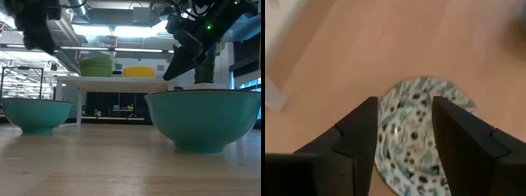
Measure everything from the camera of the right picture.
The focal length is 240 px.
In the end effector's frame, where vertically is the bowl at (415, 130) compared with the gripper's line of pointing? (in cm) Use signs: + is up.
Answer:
-9.3
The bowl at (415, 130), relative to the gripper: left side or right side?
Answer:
right
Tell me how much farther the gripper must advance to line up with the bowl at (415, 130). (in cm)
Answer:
11.6
